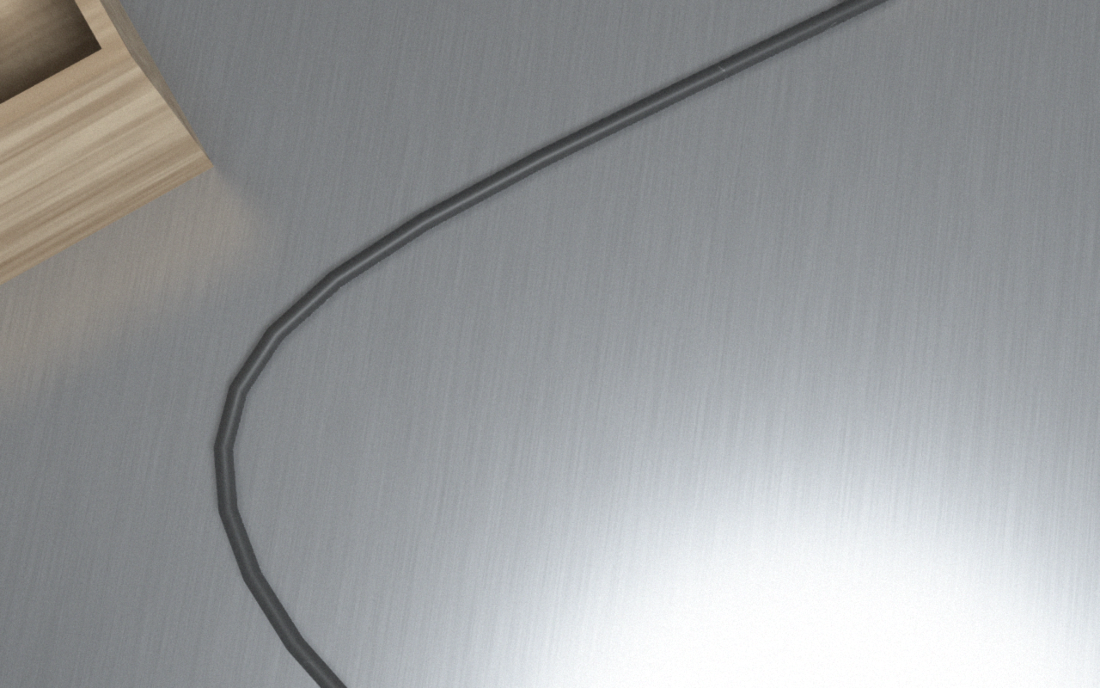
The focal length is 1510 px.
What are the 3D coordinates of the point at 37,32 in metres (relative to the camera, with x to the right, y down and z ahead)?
(-0.151, -0.092, 0.445)

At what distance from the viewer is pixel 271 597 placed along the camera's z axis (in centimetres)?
41.4

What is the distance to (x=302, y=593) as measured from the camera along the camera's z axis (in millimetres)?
419

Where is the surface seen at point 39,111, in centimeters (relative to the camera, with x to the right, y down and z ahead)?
(-12.0, -5.5, 35.4)

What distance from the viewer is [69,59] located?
44.4 cm

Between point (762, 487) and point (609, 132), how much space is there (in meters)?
0.111

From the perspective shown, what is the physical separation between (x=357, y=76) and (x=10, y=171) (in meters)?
0.111

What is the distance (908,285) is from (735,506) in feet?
0.268

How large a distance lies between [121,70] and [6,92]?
102mm

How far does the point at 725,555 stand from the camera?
420mm

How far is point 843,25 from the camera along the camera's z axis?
0.448 meters

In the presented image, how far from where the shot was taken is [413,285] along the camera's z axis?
434 mm

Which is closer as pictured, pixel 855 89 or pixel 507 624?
pixel 507 624

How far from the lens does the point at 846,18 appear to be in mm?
445

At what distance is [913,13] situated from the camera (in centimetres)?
44.9

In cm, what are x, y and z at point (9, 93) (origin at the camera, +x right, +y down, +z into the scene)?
(-15.9, -7.3, 44.2)

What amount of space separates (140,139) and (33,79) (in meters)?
0.067

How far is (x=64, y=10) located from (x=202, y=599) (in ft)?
0.585

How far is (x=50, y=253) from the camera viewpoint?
0.433m
